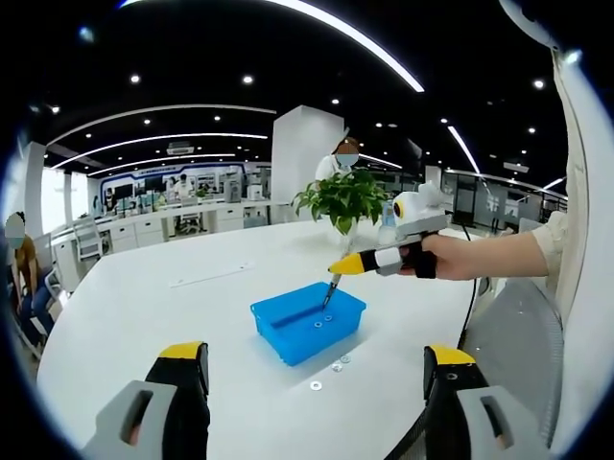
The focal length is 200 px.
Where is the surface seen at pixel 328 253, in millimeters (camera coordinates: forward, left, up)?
(762, -39, -18)

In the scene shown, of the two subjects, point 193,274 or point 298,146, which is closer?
point 193,274

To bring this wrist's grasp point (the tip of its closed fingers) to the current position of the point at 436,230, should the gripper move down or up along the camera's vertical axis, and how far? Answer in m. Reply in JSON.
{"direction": "up", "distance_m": 0.084}

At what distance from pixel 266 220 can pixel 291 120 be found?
2069 millimetres

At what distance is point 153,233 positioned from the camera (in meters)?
1.868

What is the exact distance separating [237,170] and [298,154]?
316.9cm

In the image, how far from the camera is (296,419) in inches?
6.83

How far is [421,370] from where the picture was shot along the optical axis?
23.7cm

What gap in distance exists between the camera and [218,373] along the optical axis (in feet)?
0.741

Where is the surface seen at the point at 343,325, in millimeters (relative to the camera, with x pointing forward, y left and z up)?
(310, -42, -125)

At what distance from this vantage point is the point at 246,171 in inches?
207.11

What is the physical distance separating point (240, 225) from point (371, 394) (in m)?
2.828

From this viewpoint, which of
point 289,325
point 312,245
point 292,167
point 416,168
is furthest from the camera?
point 292,167

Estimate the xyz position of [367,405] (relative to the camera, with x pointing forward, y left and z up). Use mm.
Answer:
(191, -62, -197)

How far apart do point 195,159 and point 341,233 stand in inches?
228.12

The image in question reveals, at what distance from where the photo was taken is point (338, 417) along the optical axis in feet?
0.581

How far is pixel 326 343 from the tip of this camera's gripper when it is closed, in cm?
20.1

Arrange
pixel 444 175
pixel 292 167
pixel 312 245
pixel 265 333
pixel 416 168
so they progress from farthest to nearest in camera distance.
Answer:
pixel 444 175
pixel 292 167
pixel 416 168
pixel 312 245
pixel 265 333

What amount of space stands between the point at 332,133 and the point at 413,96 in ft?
5.045

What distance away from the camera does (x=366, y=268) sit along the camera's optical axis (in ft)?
0.865

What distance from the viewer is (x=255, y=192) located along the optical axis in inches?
135.37

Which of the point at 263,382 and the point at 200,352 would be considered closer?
the point at 200,352

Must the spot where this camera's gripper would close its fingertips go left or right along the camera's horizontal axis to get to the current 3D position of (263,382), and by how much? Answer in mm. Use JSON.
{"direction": "left", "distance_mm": 78}

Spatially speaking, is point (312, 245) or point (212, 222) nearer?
point (312, 245)

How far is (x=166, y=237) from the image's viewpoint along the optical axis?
2.300 m

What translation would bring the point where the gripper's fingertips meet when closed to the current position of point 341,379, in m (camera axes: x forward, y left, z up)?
(0.121, -0.028, -0.124)

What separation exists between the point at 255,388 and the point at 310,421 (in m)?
0.086
